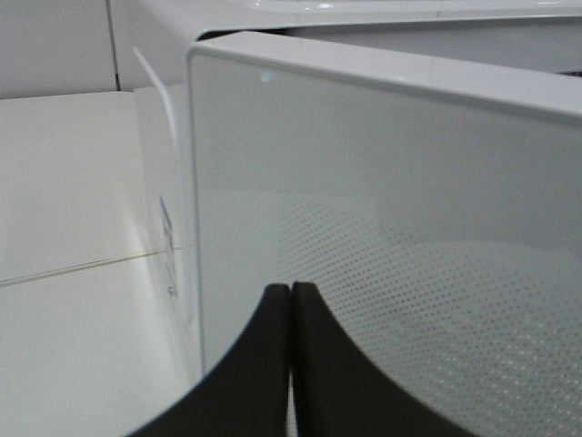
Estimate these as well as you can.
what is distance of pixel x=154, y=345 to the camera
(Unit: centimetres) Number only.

34.9

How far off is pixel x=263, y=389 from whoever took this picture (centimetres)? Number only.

7.1

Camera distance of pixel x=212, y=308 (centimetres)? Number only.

20.6

